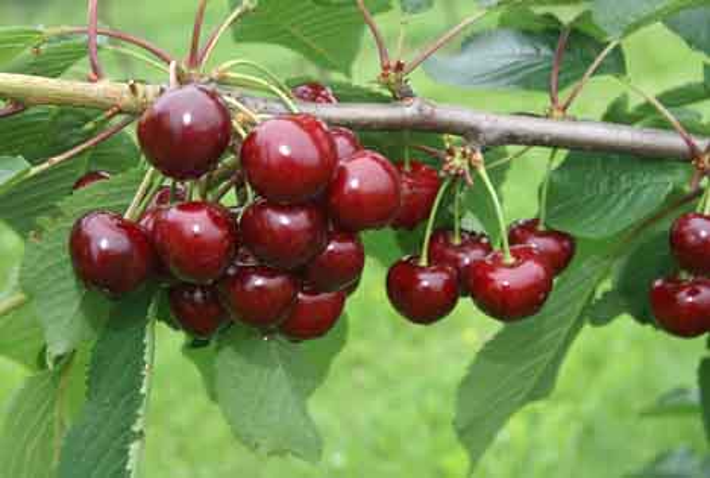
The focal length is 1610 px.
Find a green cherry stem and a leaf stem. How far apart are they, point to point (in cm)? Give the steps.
Green cherry stem: at (498, 213), depth ≈ 45.1 cm
Leaf stem: at (82, 147), depth ≈ 40.9 cm
Gap in the image plane ≈ 11.0 cm
Depth gap = 45.1 − 40.9 = 4.2 cm
Total distance = √(gap in the image plane² + depth gap²) = √(11.0² + 4.2²) = 11.8 cm
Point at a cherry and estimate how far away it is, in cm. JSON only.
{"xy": [290, 158], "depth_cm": 38.1}
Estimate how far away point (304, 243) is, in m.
0.391
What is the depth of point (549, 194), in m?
0.492
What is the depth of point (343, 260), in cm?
40.6
